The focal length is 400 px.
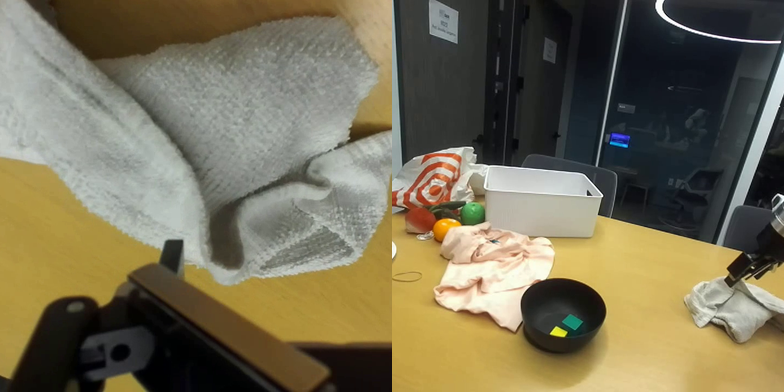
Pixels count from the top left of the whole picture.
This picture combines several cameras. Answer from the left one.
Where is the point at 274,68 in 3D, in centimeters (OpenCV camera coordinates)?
(3.7, -6.1, 18.8)

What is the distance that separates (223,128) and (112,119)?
0.053 meters

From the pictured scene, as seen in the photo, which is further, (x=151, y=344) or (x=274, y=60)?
(x=274, y=60)

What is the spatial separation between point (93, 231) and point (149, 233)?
107 mm

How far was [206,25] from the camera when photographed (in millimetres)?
224

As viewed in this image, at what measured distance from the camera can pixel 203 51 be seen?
193 mm

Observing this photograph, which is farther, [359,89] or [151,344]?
[359,89]

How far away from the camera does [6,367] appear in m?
0.525

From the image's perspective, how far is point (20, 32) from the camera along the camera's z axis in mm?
176

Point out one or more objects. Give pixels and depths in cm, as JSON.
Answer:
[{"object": "towel", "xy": [247, 98], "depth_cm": 19.0}]

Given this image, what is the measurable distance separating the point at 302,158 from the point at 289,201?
0.092 feet

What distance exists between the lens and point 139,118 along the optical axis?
0.619ft

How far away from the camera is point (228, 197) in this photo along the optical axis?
21.9 centimetres

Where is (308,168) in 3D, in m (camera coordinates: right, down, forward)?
(0.067, -0.016, 0.234)

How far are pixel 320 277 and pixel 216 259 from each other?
145 mm

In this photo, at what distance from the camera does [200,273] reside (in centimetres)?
35.8

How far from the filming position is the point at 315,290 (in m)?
0.355

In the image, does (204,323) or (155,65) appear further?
(155,65)
